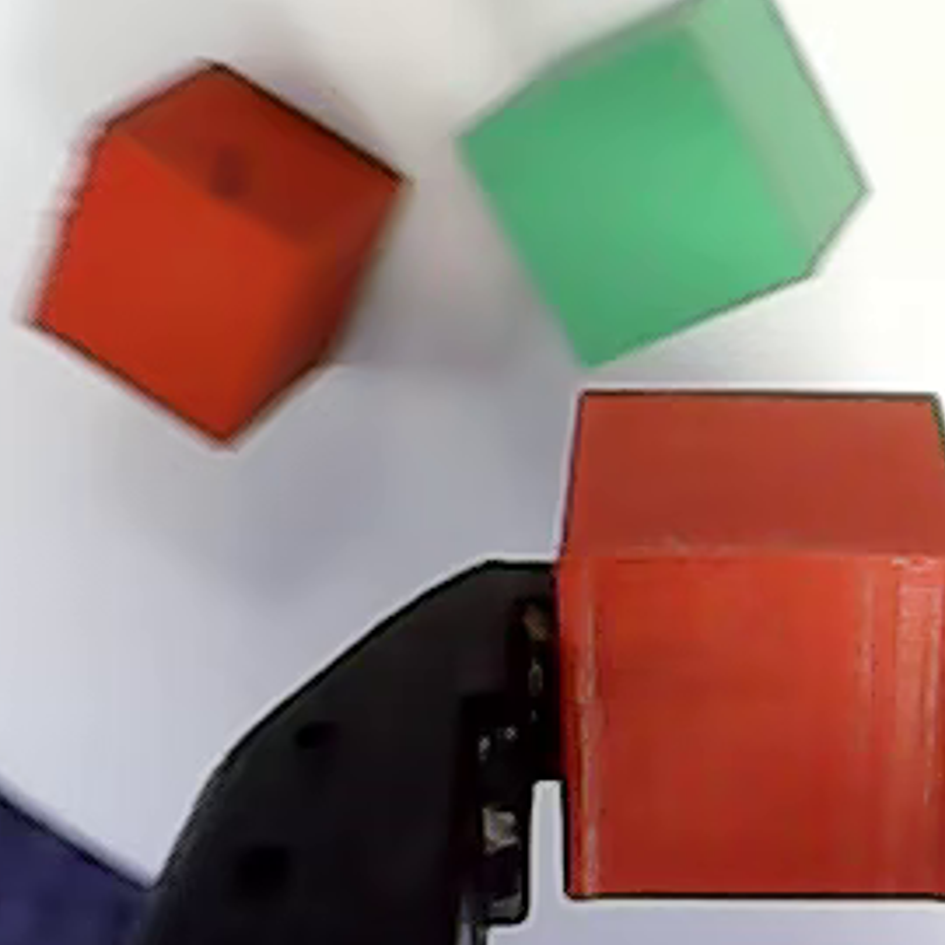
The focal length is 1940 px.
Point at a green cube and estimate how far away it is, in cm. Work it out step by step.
Position in the image: (673, 176)
Endpoints: (520, 252), (820, 99)
Size in the image = √((820 − 520)² + (252 − 99)²) = 337 px
Actual size ≈ 2.8 cm
Distance = focal length × actual size / size in the image = 1940 × 2.8 / 337 = 16.1 cm
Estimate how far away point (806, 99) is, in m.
0.159
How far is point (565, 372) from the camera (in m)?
0.178
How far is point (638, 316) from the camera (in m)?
0.152
